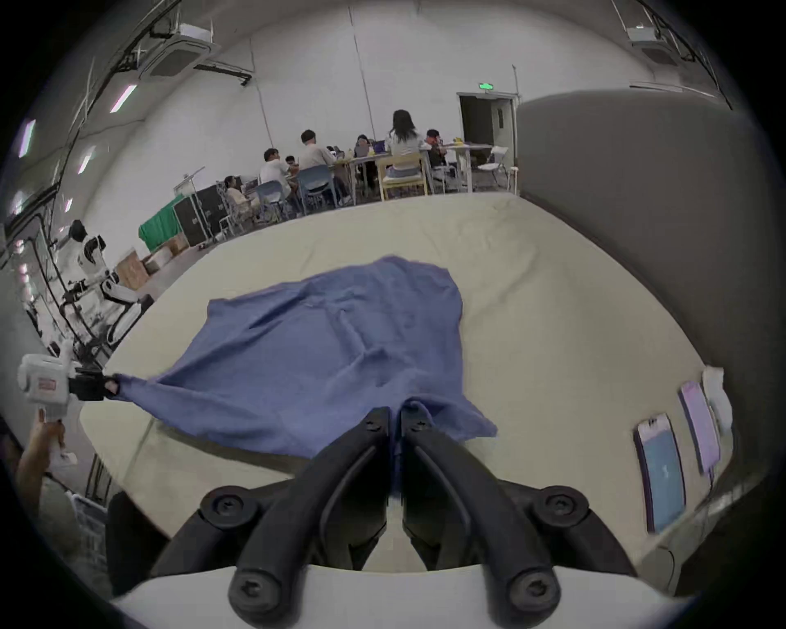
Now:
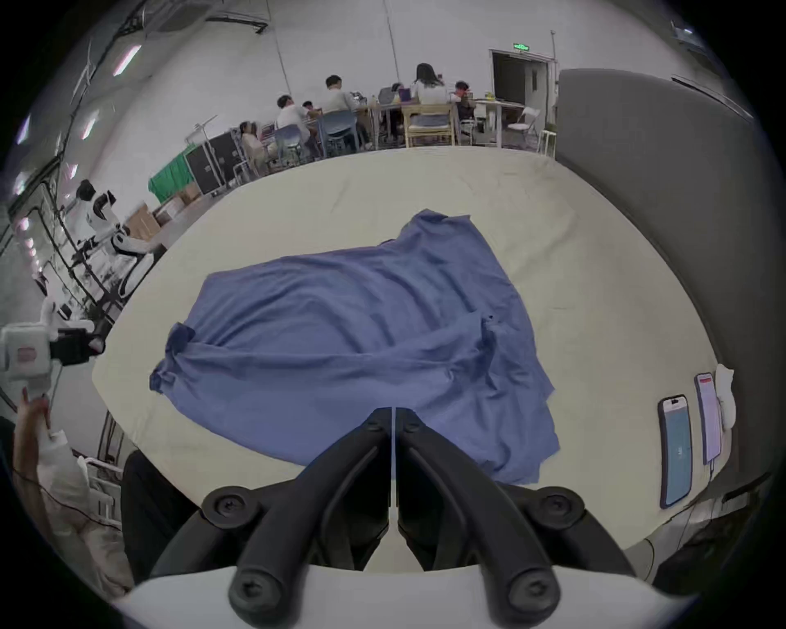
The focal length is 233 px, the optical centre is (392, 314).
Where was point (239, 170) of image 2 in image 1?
[224, 223]
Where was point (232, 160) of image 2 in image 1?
[218, 213]
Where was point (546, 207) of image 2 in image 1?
[507, 248]
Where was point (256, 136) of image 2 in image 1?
[240, 191]
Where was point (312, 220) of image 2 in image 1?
[282, 282]
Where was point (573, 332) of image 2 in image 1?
[530, 377]
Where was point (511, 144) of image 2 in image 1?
[483, 185]
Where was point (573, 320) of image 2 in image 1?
[531, 364]
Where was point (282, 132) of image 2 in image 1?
[264, 188]
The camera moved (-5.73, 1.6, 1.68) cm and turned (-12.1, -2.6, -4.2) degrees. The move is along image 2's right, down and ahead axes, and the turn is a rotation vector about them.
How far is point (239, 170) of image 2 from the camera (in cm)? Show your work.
Same point in image 1: (224, 223)
Lens distortion: too large to triangulate
Depth by eye ~ 372.6 cm
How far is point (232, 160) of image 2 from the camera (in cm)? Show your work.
Same point in image 1: (218, 213)
Lens distortion: too large to triangulate
Depth by eye ~ 369.1 cm
